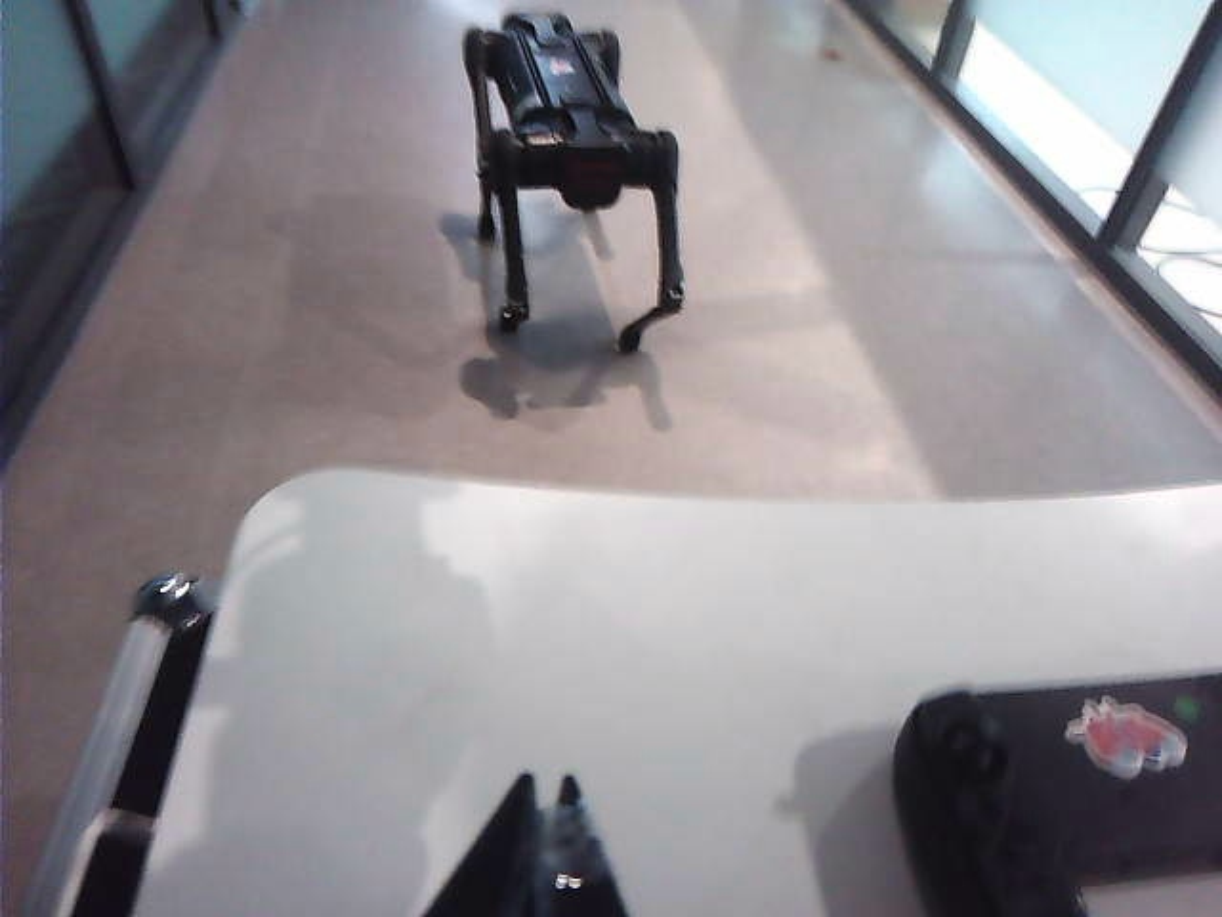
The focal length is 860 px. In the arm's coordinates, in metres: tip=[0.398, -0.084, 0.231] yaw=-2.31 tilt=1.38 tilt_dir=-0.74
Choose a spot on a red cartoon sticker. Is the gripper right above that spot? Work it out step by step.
Red cartoon sticker: pixel (1127, 740)
Where the gripper would land: below the picture
Error right in the picture ≈ 0.233 m
Error up in the picture ≈ 0.165 m
Picture right, in the arm's axes = (cos(yaw), sin(yaw)) = (cos(-2.31), sin(-2.31)) = (-0.674, -0.739)
Picture up, in the arm's axes = (-sin(yaw), cos(yaw)) = (0.739, -0.674)
Move = error right × picture right + error up × picture up = 0.233 × (-0.674, -0.739) + 0.165 × (0.739, -0.674) = (-0.035, -0.283) m
New position = tip + move = (0.398, -0.084) + (-0.035, -0.283) = (0.363, -0.367) m
Distance to move = √((-0.035)² + (-0.283)²) = 0.285 m
Lined up (within 0.02 m)? 0.285 ≥ 0.02, so no
